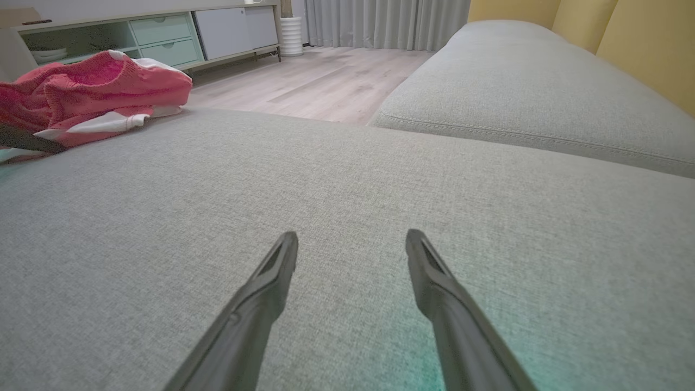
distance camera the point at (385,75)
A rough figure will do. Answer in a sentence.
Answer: Seen from the camera, the point at (385,75) lies at a depth of 2228 millimeters.
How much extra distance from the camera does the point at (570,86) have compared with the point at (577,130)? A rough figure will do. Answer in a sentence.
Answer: The extra depth of the point at (570,86) over the point at (577,130) is 92 millimeters.
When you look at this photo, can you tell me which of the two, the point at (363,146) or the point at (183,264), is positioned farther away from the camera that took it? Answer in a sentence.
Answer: In this photo, of the point at (363,146) and the point at (183,264), the more distant one is the point at (363,146).
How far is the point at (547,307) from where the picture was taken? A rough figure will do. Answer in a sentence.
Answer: The depth of the point at (547,307) is 109 millimeters.
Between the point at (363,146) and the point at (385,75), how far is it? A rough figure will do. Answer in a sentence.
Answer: The 3D distance between the point at (385,75) and the point at (363,146) comes to 2194 millimeters.
